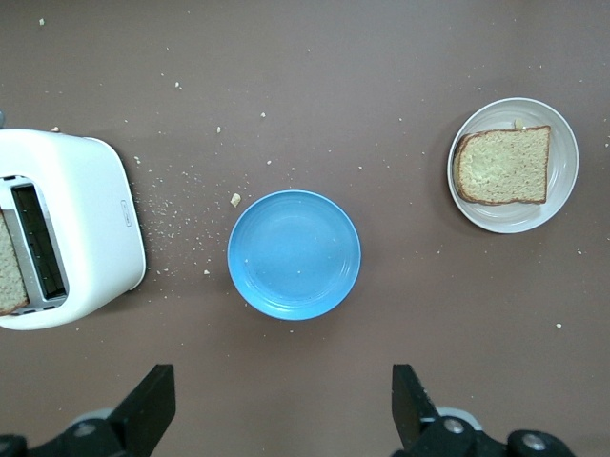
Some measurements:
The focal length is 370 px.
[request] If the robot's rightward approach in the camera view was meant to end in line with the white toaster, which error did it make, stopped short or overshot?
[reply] Overshot.
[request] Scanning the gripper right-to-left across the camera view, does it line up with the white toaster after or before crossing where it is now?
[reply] After.
